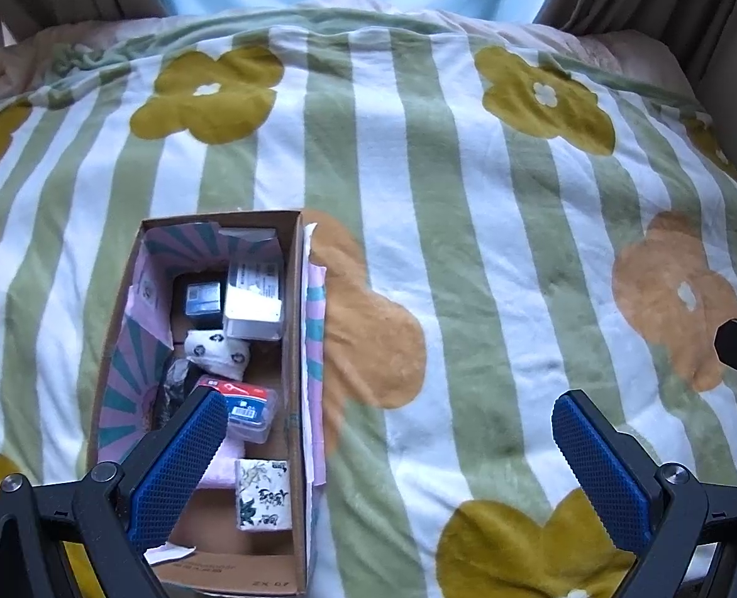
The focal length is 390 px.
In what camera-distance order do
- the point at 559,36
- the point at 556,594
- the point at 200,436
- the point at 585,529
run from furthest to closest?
the point at 559,36, the point at 585,529, the point at 556,594, the point at 200,436

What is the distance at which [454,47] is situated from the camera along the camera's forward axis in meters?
0.584

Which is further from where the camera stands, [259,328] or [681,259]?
[681,259]

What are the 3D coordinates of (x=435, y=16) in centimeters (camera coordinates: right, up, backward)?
(12.6, 56.4, -61.4)

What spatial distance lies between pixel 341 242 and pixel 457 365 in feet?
0.628

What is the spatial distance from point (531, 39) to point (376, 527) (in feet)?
2.919

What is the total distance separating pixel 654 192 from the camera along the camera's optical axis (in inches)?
18.31

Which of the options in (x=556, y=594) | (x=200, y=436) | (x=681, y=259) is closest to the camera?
(x=200, y=436)

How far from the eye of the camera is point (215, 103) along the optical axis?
1.611 feet

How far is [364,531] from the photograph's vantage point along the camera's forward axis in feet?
0.990

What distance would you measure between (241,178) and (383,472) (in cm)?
38.2

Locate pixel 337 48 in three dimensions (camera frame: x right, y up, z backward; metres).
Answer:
(-0.060, 0.429, -0.565)

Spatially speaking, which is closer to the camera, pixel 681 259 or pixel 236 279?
pixel 236 279

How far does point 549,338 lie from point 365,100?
0.408m

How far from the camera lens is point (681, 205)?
1.495 ft

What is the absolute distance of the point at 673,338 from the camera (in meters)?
0.404

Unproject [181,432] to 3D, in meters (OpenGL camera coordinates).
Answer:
(-0.048, -0.034, -0.087)

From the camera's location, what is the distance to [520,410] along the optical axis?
373mm

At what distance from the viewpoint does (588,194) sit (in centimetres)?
47.7

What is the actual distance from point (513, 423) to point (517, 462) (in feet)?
0.139

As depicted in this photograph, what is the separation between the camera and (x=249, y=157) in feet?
1.551

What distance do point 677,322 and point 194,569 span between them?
2.039ft

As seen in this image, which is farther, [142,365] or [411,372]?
[411,372]
